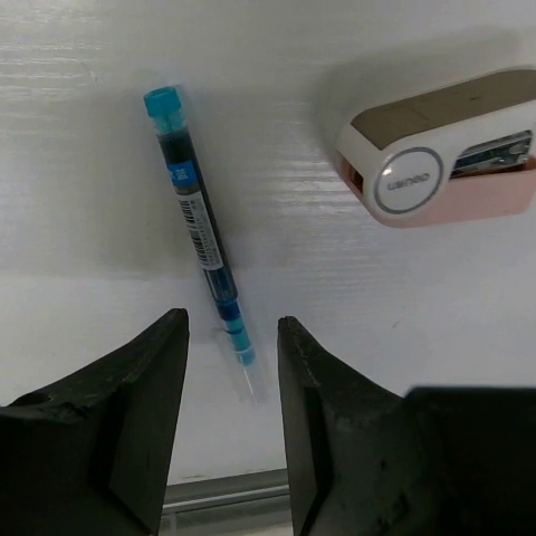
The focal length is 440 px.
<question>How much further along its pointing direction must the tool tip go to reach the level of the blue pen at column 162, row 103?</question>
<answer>3.0 cm</answer>
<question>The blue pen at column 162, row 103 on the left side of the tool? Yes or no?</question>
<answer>yes</answer>
